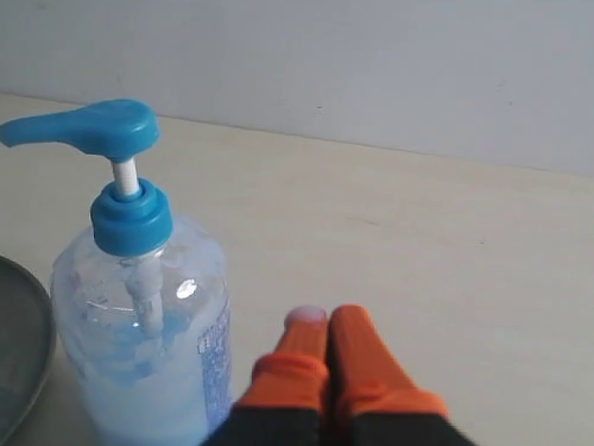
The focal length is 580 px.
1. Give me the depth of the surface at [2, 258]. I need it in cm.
Looks like 53.4 cm.
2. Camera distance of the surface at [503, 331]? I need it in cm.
That's 50.0 cm.
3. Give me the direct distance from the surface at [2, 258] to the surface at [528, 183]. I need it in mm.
approx 541 mm
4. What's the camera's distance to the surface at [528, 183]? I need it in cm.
65.8 cm or so.
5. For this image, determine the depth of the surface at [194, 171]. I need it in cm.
That's 66.3 cm.
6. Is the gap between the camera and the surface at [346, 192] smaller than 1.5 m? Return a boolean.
true
